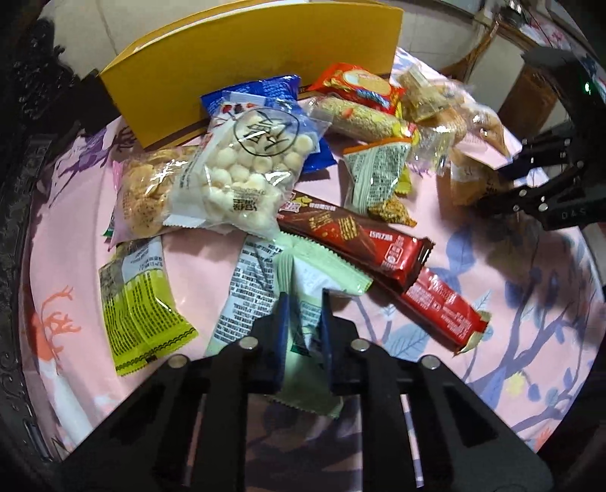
Question: Find which of the yellow box at (242,64) and the pale green packet at (307,299) lies farther from the camera.
Answer: yellow box

Question: Find which of the pink bench at (492,265) and pixel (383,84) lies farther from the camera.
Answer: pixel (383,84)

Question: Find which of pixel (403,281) and pixel (188,242) lies farther from the camera.
Answer: pixel (188,242)

Question: Find which of pixel (334,52) and pixel (144,70) lies farther from the camera.
Answer: pixel (334,52)

Question: What's the z-distance of pixel (419,151) from the camera? Use inches.
Answer: 5.8

